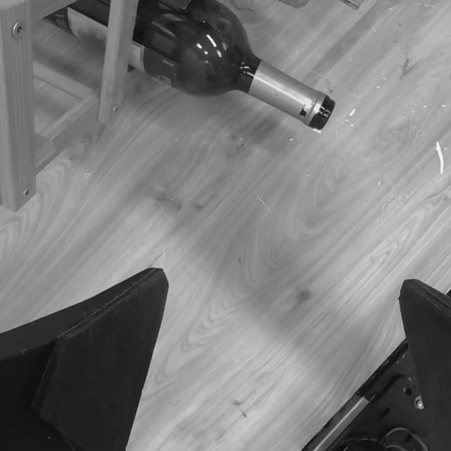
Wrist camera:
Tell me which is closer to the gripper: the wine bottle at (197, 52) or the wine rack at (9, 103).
The wine rack.
